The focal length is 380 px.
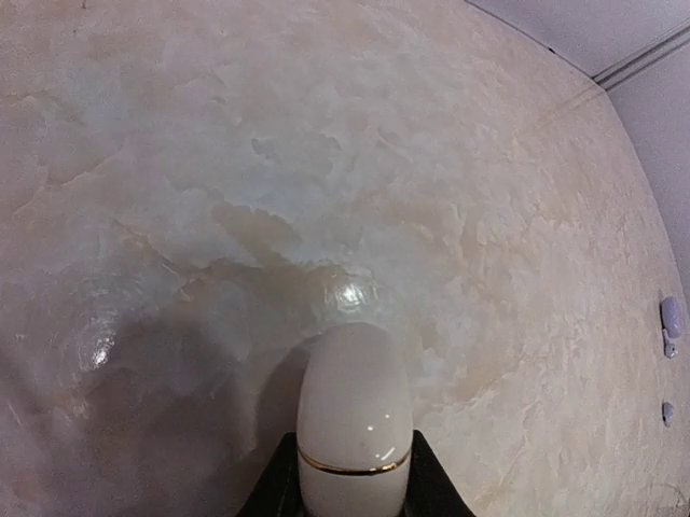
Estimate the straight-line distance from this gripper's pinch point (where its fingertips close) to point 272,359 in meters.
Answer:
0.034

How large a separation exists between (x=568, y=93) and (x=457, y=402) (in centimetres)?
38.6

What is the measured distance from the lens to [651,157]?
0.528 metres

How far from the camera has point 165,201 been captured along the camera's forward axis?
10.3 cm

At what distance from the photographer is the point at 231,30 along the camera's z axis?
0.440 feet

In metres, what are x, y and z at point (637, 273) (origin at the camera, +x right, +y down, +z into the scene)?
(0.295, 0.014, 0.307)

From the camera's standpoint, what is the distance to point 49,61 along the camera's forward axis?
9.1 cm

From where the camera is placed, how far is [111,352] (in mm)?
84

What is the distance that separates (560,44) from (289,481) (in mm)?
612

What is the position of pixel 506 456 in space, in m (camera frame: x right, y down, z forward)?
(0.070, 0.087, 0.142)

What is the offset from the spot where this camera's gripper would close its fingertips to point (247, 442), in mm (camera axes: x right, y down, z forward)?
(-29, 0, 1)

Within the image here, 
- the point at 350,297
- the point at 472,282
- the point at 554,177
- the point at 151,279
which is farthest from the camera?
the point at 554,177

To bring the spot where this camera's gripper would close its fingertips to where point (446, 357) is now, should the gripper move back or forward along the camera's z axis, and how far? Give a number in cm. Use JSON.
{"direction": "forward", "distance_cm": 4.6}

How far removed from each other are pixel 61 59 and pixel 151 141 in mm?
51

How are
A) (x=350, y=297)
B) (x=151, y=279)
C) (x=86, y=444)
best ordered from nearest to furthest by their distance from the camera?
1. (x=86, y=444)
2. (x=151, y=279)
3. (x=350, y=297)

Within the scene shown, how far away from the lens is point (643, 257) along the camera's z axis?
335mm

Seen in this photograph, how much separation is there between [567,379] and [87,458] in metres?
0.220

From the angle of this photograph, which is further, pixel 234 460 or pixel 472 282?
pixel 472 282

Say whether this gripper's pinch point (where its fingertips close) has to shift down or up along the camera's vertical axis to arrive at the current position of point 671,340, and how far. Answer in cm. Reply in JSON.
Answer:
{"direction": "down", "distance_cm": 4.5}

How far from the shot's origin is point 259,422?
0.098 metres

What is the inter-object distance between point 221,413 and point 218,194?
6.5cm

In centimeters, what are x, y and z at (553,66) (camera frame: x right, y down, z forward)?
(24.3, -22.7, 36.1)

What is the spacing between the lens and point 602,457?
0.187 m

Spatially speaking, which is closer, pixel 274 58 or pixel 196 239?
pixel 196 239

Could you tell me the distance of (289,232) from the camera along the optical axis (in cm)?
12.1

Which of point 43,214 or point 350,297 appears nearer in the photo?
point 43,214

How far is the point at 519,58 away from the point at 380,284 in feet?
0.966
